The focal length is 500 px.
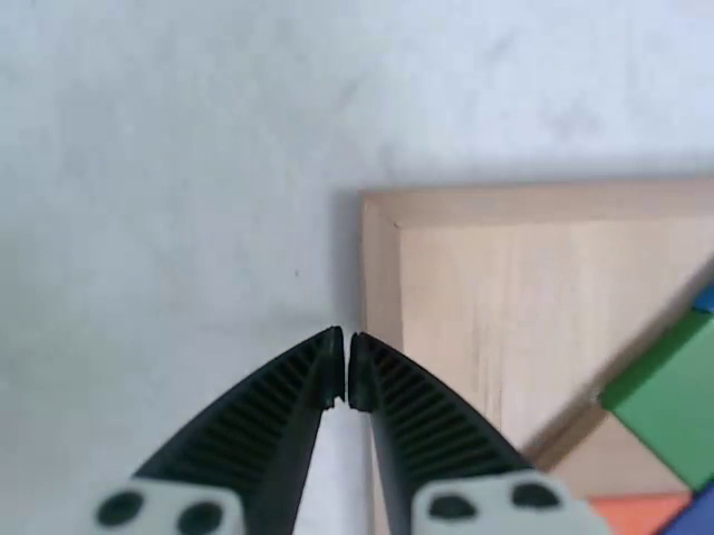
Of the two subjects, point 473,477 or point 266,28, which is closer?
point 473,477

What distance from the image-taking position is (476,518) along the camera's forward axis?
7.3cm

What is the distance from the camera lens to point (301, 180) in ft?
0.469

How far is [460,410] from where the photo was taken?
96 millimetres

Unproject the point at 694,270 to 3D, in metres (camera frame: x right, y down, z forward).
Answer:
(0.101, 0.001, 0.157)

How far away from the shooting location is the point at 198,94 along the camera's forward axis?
137 mm

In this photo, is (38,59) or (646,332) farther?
(646,332)

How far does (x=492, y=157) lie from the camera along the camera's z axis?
0.146m

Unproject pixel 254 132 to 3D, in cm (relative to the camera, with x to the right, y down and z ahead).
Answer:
(-3.2, -3.8, 14.0)

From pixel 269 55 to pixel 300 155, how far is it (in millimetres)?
28

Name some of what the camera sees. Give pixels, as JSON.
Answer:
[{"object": "table", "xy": [169, 167]}, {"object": "square wooden tray", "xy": [491, 205]}]

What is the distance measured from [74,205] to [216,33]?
61 mm

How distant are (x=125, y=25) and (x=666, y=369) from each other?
184 mm

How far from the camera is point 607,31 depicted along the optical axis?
0.142 m

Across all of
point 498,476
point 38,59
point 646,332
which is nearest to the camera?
point 498,476

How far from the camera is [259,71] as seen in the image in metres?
0.138

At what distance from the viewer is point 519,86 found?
14.3cm

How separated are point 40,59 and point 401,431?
5.21 inches
